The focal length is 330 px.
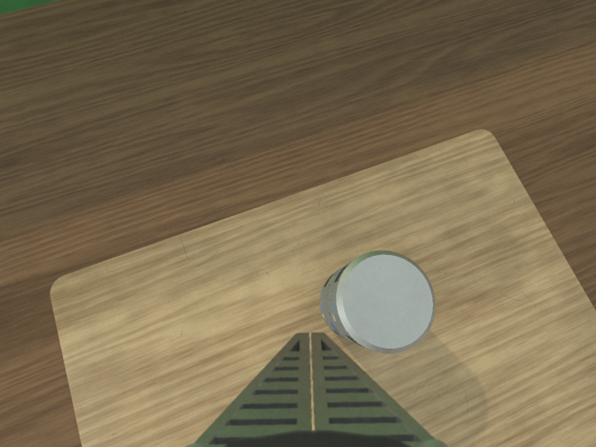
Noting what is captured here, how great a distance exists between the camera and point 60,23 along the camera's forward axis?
40.9 centimetres

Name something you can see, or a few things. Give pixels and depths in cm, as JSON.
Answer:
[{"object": "can", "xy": [379, 302], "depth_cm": 23.5}]

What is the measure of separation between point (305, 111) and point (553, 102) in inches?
12.62

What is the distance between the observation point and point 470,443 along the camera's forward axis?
12.40 inches

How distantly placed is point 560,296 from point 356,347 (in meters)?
0.233

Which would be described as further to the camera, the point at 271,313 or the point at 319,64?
the point at 319,64

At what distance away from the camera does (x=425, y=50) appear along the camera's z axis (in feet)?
1.411

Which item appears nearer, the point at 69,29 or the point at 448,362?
the point at 448,362

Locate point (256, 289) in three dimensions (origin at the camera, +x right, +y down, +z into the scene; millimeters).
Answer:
(-43, 68, 340)

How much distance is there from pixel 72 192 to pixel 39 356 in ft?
0.547

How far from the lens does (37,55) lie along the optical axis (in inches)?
15.60

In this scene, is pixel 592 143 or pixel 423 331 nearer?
pixel 423 331

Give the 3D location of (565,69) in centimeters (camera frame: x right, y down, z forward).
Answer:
(35.6, -20.4, 43.5)

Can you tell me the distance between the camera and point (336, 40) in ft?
1.399

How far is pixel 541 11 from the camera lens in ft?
1.505

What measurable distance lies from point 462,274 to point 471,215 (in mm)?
70

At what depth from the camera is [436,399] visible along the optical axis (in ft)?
1.060

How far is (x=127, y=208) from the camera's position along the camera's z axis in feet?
1.165
